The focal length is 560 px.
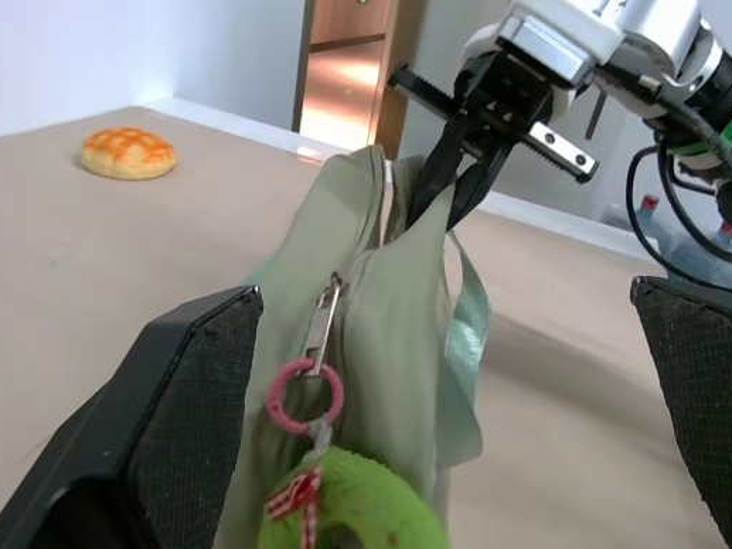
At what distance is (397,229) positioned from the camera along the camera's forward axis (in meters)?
0.250

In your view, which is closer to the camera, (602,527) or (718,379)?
(718,379)

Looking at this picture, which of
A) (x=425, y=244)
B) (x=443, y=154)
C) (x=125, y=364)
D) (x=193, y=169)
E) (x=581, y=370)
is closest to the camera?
(x=125, y=364)

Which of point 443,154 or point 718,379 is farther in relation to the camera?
point 443,154

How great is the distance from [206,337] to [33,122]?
73.9 centimetres

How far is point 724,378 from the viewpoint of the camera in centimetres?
7.3

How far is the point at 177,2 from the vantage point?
2.800ft

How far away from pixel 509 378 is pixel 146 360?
0.375m

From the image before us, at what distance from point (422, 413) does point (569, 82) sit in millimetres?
178

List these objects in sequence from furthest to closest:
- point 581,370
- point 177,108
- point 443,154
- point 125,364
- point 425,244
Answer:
point 177,108 → point 581,370 → point 443,154 → point 425,244 → point 125,364

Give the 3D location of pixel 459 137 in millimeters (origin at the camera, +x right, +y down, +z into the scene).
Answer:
(46, -66, 270)

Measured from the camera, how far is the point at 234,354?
88mm

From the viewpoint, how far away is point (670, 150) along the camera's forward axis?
360 millimetres

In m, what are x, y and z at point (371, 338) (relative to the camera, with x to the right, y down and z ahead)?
(0.002, 0.018, 0.160)

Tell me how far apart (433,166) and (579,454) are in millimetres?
220

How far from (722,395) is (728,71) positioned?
1.050ft

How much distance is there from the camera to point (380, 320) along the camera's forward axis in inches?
6.62

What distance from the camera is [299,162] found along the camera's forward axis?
771 millimetres

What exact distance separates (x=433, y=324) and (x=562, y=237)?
0.559 m

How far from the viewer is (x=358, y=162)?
0.250 meters

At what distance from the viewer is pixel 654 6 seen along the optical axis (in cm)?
27.7

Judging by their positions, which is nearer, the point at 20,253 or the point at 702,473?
the point at 702,473

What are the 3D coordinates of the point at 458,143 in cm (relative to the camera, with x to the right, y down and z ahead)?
(4.5, -6.3, 26.9)
